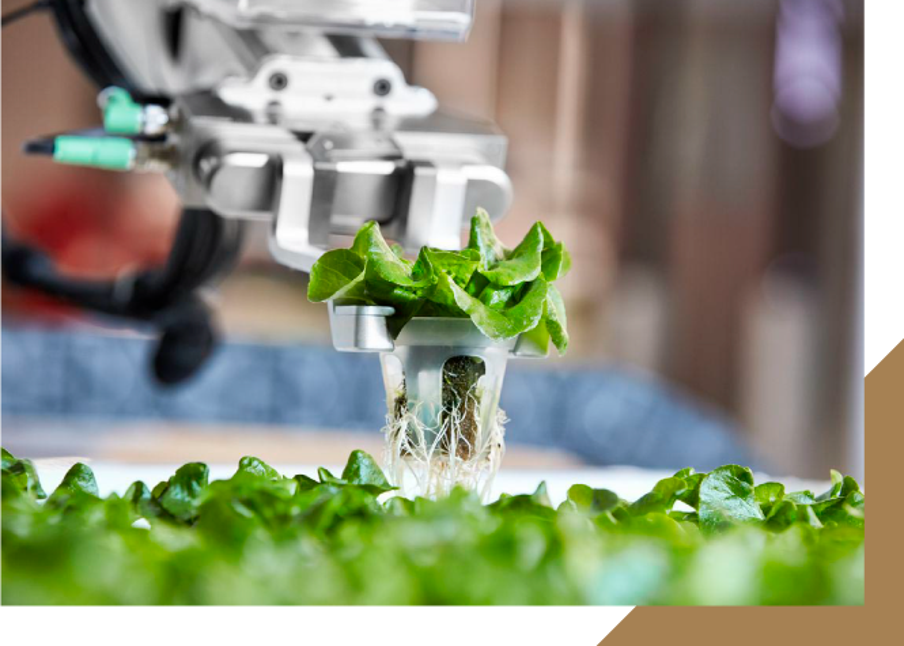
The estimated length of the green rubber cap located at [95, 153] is 38 millimetres.
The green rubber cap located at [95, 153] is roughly 14 millimetres across.
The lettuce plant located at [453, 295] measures 107 millimetres across.
